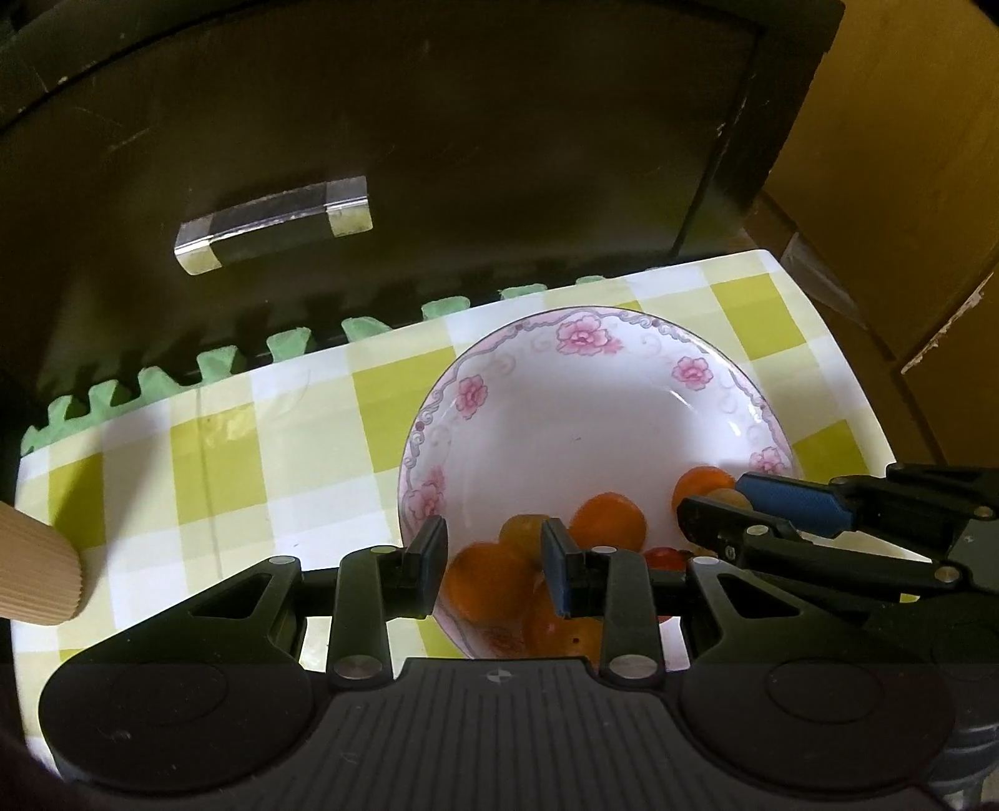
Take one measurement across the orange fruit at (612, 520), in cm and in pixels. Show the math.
Real size ≈ 3.1 cm
Endpoints: (571, 519), (646, 522)
Size in the image = √((646 - 571)² + (522 - 519)²) = 75 px
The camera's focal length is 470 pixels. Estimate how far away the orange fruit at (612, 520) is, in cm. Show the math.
Distance = focal length × real size / size in the image = 470 × 3.1 / 75 = 19.4 cm
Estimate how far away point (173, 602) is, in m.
0.18
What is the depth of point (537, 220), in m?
0.23
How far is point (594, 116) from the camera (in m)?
0.17
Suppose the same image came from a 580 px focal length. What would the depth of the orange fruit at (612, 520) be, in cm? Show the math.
Distance = focal length × real size / size in the image = 580 × 3.1 / 75 = 24.0 cm
